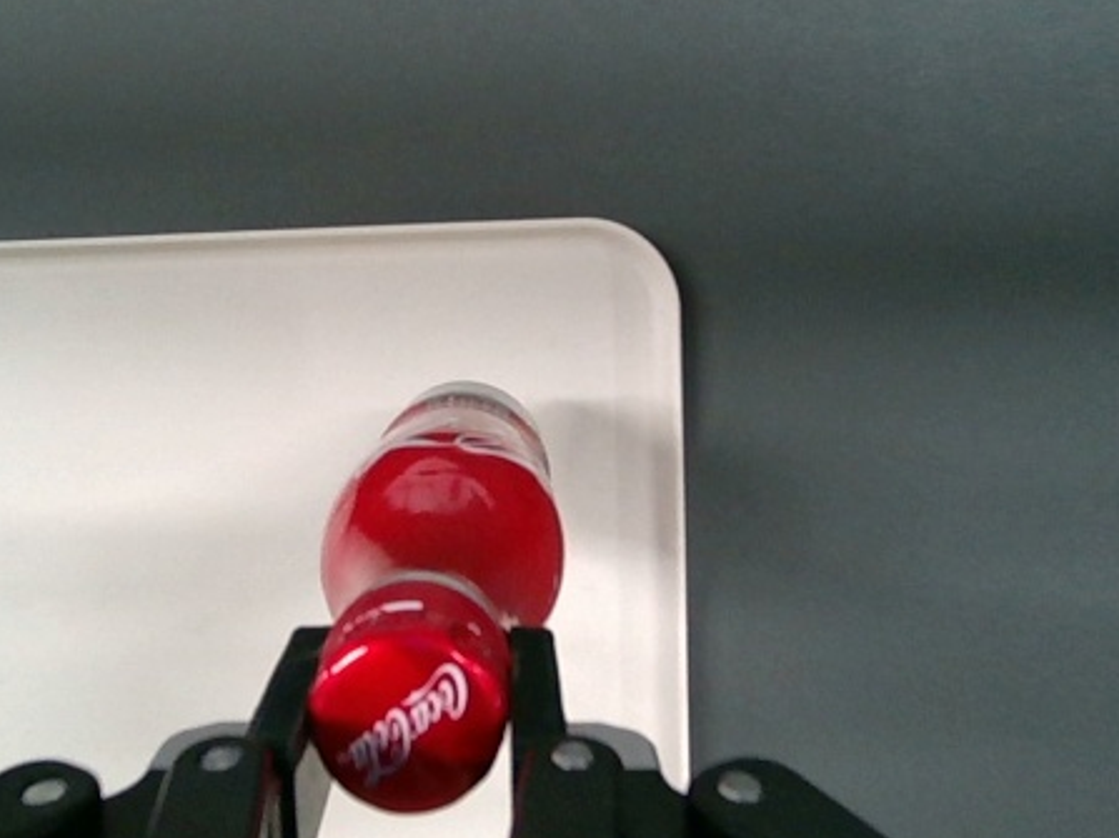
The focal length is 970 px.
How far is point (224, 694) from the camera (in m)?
0.380
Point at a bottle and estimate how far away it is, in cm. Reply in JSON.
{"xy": [444, 536], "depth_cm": 16.8}
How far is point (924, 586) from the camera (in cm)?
34.9
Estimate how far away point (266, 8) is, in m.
0.384
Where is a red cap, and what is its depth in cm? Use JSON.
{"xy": [411, 686], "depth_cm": 12.4}
